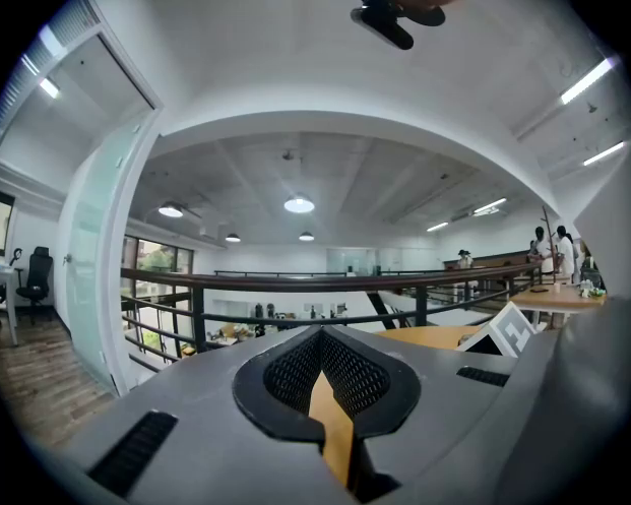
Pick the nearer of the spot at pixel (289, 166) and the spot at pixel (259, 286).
The spot at pixel (259, 286)
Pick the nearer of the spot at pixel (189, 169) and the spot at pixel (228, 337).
The spot at pixel (189, 169)
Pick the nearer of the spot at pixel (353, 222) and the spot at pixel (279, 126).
The spot at pixel (279, 126)
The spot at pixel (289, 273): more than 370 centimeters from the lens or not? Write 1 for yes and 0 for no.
1
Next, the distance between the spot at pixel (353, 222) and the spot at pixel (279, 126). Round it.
545 centimeters
